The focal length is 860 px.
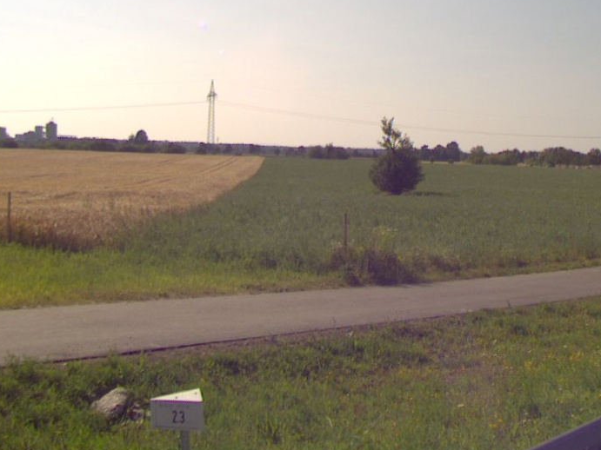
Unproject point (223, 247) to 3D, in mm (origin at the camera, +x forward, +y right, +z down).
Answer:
(18467, -1629, 442)

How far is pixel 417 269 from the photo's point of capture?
17548 millimetres

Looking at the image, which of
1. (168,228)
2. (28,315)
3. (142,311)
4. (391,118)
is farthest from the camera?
(391,118)

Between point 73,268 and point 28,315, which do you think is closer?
point 28,315

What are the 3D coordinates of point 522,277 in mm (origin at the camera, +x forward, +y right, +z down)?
(18759, 4789, 1086)

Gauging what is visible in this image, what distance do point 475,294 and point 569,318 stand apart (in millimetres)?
2644

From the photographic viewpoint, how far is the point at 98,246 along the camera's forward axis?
742 inches

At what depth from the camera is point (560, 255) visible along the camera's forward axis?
2351cm

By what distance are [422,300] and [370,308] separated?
168 centimetres

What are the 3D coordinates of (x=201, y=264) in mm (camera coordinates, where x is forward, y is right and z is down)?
(16760, -1905, 731)

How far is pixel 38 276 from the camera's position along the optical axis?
1409 cm

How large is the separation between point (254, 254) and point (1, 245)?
5.83 meters

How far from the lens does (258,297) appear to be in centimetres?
1333

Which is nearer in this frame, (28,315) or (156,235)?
(28,315)

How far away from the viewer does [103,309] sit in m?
11.2

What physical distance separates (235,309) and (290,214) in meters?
23.4

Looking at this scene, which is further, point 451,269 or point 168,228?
point 168,228

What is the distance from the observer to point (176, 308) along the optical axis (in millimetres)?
11627

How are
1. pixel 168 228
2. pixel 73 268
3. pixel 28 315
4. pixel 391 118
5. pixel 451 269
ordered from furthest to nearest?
pixel 391 118 > pixel 168 228 > pixel 451 269 > pixel 73 268 > pixel 28 315

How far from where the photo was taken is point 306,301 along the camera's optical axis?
12953 millimetres

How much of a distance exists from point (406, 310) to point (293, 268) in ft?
16.9

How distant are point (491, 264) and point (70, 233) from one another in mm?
9893

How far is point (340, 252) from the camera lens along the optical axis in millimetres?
17443
